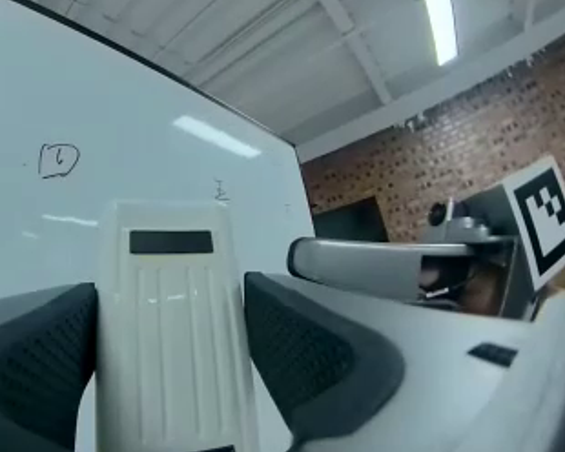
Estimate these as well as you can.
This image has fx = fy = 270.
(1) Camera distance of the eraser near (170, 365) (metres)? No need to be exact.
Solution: 0.08 metres
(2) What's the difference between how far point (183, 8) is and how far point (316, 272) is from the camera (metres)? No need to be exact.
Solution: 1.13 metres
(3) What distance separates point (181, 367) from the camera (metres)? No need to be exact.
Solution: 0.08 metres
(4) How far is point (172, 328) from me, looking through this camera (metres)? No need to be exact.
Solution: 0.09 metres
